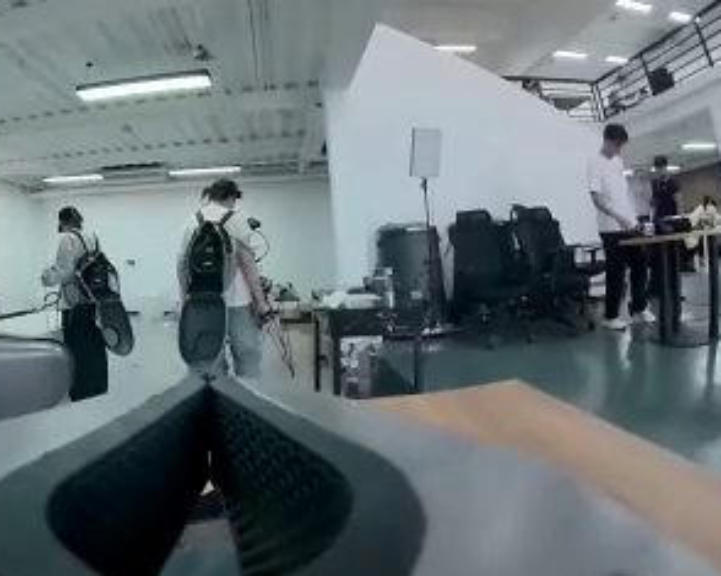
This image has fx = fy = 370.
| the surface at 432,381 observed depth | 2.64 metres |
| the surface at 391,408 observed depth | 1.01 metres |
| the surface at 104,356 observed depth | 2.48 metres |
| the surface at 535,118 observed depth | 4.64 metres |
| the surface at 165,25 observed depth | 1.99 metres |
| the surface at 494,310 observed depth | 3.84 metres |
